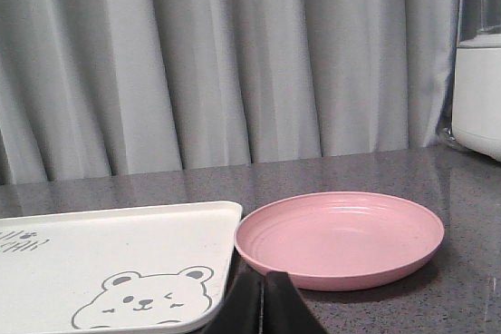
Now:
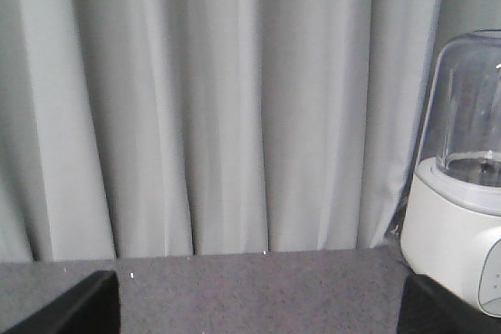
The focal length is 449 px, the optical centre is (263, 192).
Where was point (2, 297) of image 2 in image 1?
[86, 193]
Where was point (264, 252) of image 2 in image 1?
[317, 157]
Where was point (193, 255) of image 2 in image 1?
[251, 163]
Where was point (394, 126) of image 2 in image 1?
[433, 14]
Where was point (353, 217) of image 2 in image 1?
[402, 114]
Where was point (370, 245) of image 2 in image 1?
[423, 144]
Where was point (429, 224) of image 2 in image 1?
[475, 85]
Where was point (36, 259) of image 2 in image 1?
[114, 174]
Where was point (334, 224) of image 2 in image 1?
[384, 123]
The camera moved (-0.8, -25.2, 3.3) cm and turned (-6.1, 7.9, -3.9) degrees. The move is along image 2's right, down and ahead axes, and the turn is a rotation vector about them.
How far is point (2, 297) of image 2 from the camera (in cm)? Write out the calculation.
Same point in image 1: (86, 193)
Lens distortion: small
With the camera's turn undone = (86, 193) rotated by (6.1, -7.9, 3.9) degrees = (10, 128)
Parallax in y = 128 - 297 = -169 px
Pixels from centre = 128 - 192 = -64 px
Depth = (focal length · move down - pixels from centre · move ahead) / parallax = (449 · (-25.2) - (-64) · 3.3) / (-169) = (-11314.8 - (-211.2)) / (-169) = -11103.6 / (-169) = 65.7 cm
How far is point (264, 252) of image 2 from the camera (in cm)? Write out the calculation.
Same point in image 1: (317, 157)
Lens distortion: small
With the camera's turn undone = (317, 157) rotated by (6.1, -7.9, 3.9) degrees = (259, 110)
Parallax in y = 110 - 252 = -142 px
Pixels from centre = 110 - 192 = -82 px
Depth = (focal length · move down - pixels from centre · move ahead) / parallax = (449 · (-25.2) - (-82) · 3.3) / (-142) = (-11314.8 - (-270.6)) / (-142) = -11044.2 / (-142) = 77.8 cm
